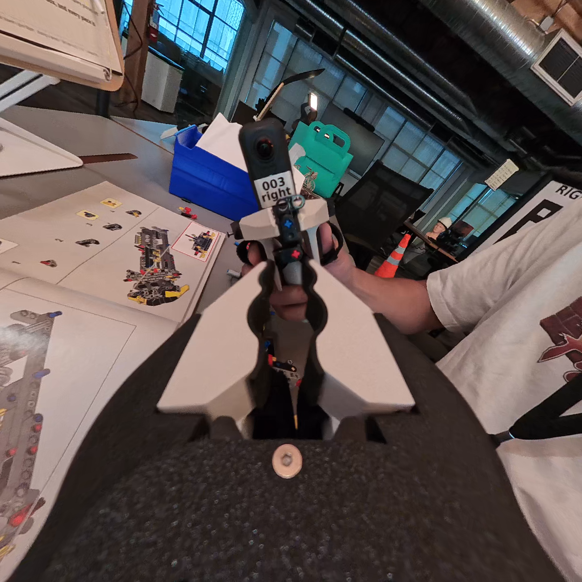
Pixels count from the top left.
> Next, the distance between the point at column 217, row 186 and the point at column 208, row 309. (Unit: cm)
Just about 43.5 cm.
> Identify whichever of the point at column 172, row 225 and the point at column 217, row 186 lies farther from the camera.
the point at column 217, row 186
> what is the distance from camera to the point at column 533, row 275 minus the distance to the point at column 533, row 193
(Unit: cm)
Estimated -33.9 cm.
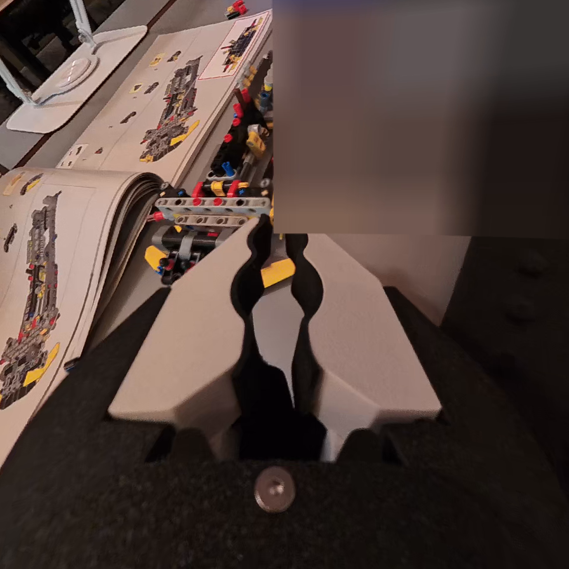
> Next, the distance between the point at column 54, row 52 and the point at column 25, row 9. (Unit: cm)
Just about 41.5 cm.
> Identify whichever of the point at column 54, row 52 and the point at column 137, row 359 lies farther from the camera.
the point at column 54, row 52
